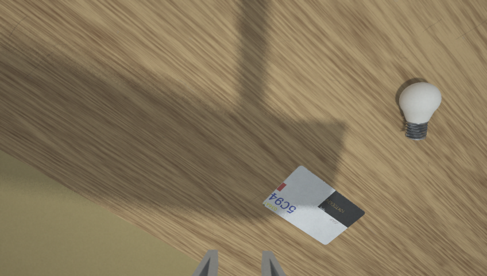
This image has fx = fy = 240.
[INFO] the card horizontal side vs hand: right
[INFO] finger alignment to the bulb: right 12.3 centimetres; up 5.1 centimetres
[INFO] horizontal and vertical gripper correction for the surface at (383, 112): right 11.2 centimetres; up 4.0 centimetres
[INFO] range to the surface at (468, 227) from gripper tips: 25.6 centimetres
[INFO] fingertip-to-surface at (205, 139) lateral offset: left 3.1 centimetres
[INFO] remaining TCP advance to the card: 9.6 centimetres
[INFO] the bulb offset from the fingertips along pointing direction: 7.8 centimetres
